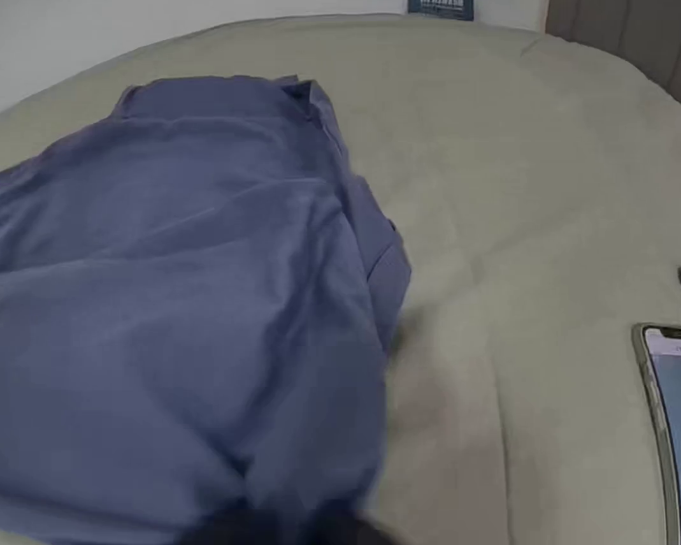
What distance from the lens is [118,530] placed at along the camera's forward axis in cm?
10.1

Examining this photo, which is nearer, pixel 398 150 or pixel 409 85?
pixel 398 150

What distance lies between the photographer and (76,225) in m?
0.202

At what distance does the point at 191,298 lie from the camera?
155mm

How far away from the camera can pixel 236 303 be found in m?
0.153

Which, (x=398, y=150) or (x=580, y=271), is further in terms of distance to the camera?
(x=398, y=150)

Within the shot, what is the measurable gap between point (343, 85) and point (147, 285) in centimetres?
27.2

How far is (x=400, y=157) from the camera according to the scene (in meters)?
0.239

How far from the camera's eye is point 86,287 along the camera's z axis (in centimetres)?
16.3

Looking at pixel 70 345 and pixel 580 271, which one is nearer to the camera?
pixel 70 345

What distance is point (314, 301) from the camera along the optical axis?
15.4 centimetres

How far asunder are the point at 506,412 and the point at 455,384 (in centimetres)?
2.4

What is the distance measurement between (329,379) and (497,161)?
0.198 meters

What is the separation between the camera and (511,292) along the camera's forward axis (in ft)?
0.548

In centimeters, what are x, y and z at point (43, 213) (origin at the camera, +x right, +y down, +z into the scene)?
(-22.2, -5.8, 21.4)

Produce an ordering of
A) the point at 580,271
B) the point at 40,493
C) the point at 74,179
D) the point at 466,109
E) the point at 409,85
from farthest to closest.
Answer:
the point at 409,85 > the point at 466,109 > the point at 74,179 > the point at 580,271 > the point at 40,493

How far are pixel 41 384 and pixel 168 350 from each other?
7.6cm

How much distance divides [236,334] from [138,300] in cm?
5.7

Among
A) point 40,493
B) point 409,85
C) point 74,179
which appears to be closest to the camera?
point 40,493

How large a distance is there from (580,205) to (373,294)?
6.61 inches

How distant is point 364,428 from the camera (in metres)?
0.119

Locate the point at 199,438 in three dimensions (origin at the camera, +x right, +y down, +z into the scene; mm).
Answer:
(-55, 63, 122)

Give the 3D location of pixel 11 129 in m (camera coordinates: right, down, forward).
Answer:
(-0.584, -0.309, 0.456)
